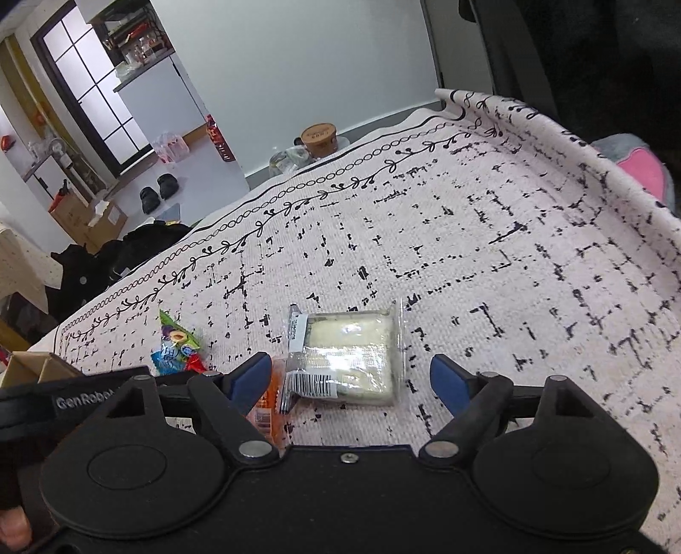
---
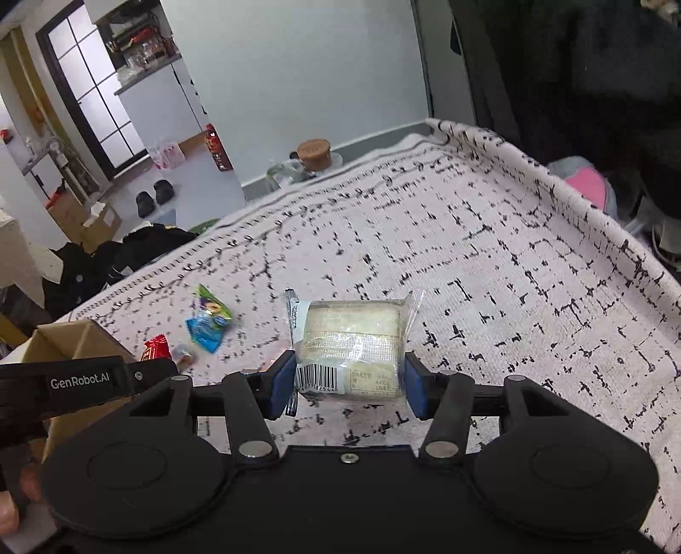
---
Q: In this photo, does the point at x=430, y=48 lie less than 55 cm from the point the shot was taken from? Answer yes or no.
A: No.
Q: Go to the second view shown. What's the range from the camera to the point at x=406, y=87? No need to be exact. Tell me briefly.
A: Maybe 120 cm.
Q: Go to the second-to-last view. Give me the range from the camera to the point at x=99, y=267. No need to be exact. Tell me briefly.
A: Maybe 112 cm.
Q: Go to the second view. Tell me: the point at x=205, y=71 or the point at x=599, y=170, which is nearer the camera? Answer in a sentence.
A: The point at x=599, y=170 is nearer.
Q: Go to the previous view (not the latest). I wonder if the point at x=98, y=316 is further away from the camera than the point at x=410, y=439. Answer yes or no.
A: Yes.
